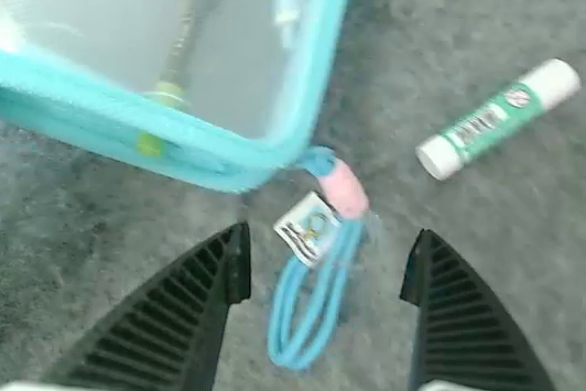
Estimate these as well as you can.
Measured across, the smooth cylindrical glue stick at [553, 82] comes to 2 cm.
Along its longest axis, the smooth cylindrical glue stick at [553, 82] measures 9 cm.
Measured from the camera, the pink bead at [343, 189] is 22 cm away.
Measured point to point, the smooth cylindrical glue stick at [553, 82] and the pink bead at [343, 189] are 12 cm apart.
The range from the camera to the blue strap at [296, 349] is 26 cm.
